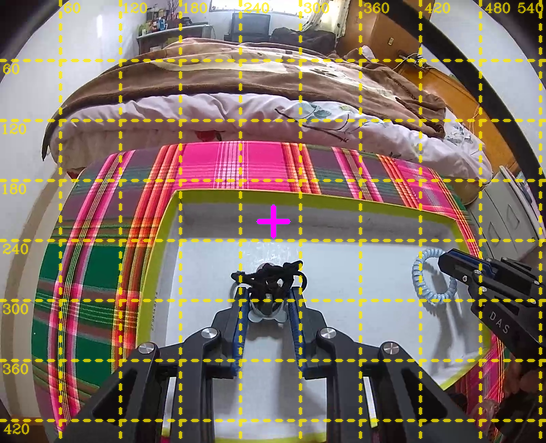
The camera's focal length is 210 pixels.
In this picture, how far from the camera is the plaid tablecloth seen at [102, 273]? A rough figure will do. 5 in
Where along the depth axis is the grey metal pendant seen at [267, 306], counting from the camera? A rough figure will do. 5 in
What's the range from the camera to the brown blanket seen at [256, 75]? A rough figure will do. 21 in
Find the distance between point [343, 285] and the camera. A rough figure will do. 6 in
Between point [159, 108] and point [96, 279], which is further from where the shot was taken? Point [159, 108]
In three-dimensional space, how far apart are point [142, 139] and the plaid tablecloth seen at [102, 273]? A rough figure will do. 17 in
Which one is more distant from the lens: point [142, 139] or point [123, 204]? Point [142, 139]
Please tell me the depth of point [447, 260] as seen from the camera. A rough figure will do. 6 in
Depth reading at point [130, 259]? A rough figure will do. 5 in
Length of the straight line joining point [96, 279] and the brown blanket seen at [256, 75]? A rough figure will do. 27 in
